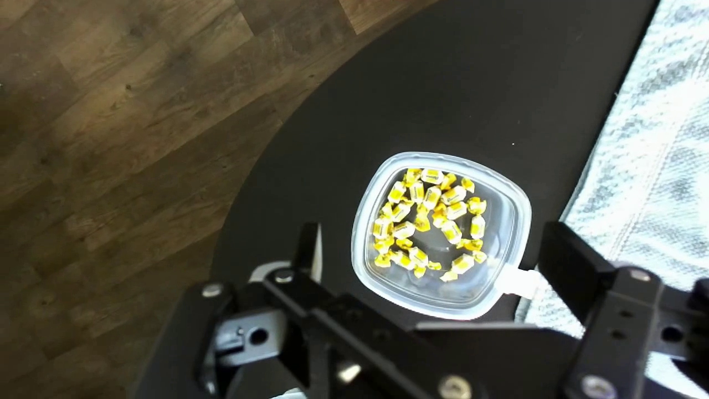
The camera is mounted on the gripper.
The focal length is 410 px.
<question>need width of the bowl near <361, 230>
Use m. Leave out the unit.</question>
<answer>0.180</answer>
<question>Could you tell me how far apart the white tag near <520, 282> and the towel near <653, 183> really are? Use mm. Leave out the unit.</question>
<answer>169</answer>
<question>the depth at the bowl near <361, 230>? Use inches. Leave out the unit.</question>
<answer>17.2</answer>
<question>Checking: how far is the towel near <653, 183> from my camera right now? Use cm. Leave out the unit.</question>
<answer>41.7</answer>
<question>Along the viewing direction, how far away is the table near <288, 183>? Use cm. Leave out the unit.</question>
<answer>50.1</answer>
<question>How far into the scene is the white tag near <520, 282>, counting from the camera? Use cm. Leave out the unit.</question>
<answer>46.9</answer>
